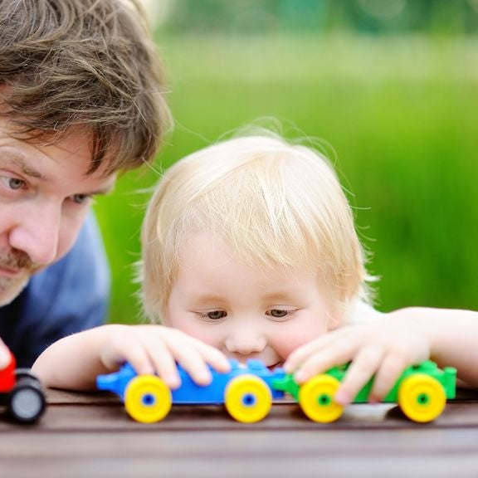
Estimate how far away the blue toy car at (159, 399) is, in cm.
95.4
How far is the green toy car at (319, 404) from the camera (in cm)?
95.9
